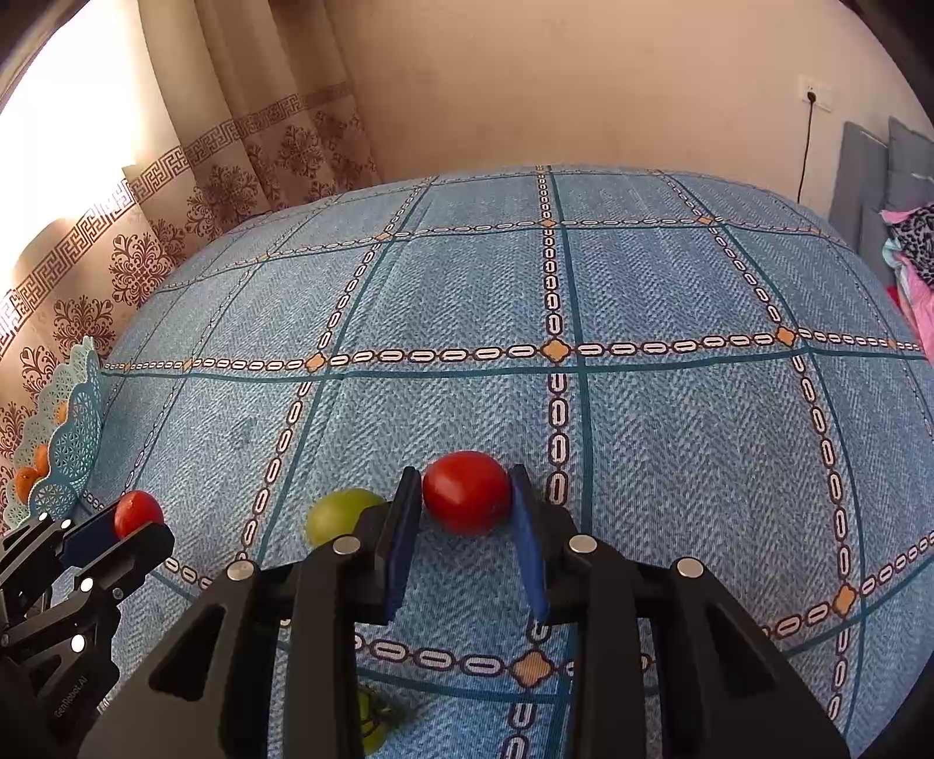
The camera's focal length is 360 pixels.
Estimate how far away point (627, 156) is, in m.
0.856
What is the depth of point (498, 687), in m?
0.083
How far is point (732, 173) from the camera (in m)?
0.767
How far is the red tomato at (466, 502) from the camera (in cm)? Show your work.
Physical size ≈ 2.7 cm
Edge pixels: (466, 451), (466, 535)
Apparent size = 535 - 451 = 84 px
Depth = focal length · physical size / apparent size = 360 · 2.7 / 84 = 11.6 cm
